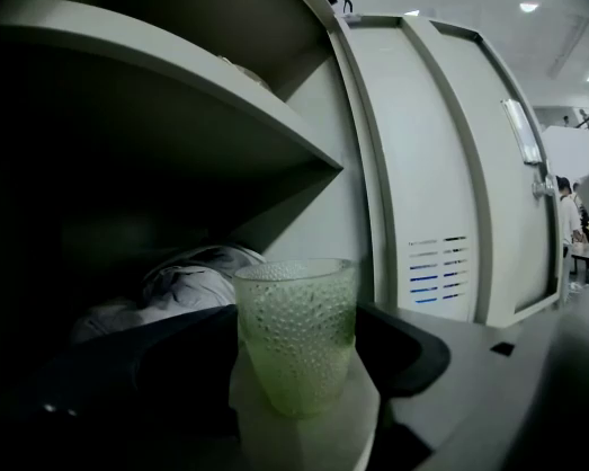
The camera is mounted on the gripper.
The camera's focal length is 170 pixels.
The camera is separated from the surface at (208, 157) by 0.15 m.
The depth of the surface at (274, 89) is 0.23 m.
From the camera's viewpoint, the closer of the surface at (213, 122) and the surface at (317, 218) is the surface at (213, 122).
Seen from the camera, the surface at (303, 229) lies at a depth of 0.22 m.
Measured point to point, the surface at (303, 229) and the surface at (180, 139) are 0.17 m apart.
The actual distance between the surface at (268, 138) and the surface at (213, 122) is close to 0.05 m.
